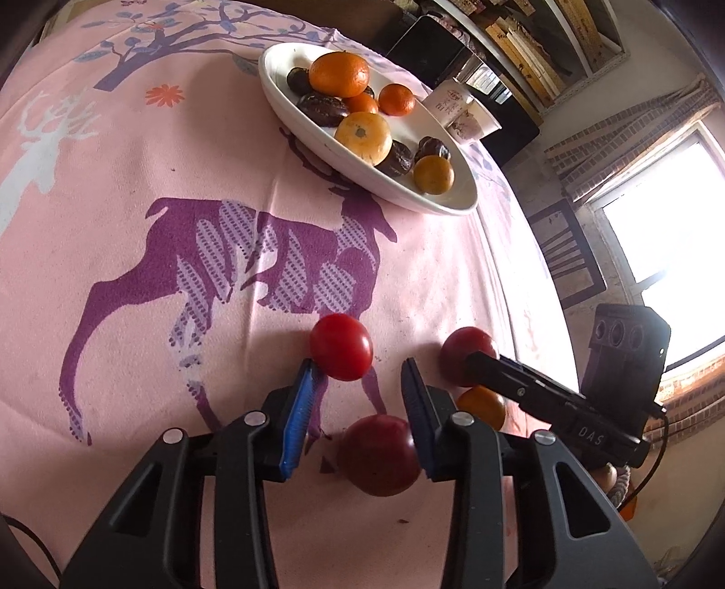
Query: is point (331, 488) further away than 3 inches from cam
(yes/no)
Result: Yes.
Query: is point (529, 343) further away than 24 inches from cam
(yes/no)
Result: No.
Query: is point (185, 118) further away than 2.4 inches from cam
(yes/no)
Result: Yes.
